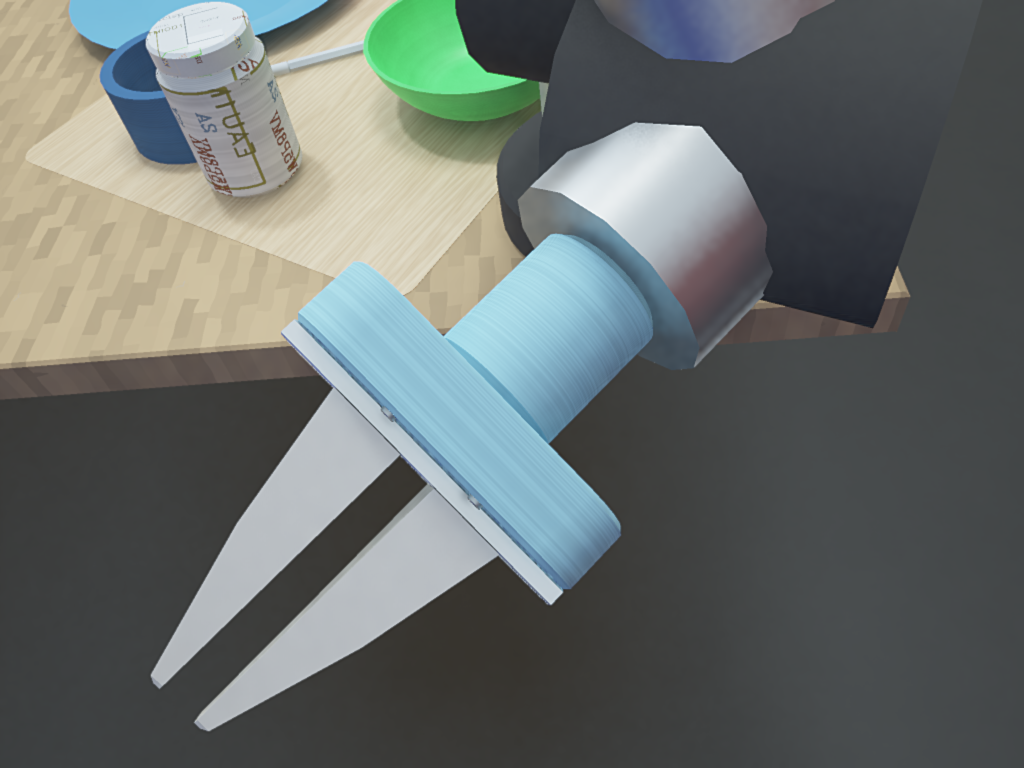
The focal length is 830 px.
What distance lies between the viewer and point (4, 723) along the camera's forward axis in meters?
1.02

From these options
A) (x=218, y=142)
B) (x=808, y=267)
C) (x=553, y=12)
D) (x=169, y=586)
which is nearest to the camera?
(x=808, y=267)

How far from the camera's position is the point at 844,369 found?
1215 millimetres

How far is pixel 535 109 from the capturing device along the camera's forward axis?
21.04 inches

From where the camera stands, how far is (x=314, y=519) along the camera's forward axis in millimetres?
230

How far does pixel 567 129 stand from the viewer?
0.25 m

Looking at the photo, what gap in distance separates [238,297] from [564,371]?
11.00 inches

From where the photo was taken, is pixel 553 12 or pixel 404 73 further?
pixel 404 73

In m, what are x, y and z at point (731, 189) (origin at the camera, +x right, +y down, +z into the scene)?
(0.061, -0.054, 0.229)

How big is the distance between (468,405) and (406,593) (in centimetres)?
5.6

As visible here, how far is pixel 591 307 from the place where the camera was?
0.24 meters

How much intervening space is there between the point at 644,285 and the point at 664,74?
59mm

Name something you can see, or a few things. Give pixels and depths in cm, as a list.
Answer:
- jar (225, 98): 45.2 cm

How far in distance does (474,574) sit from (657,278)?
0.90 meters

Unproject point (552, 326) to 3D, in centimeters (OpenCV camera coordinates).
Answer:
(1.1, -1.6, 23.4)

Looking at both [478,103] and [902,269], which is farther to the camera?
[902,269]

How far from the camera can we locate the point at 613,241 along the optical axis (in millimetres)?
231

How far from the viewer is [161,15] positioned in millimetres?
661
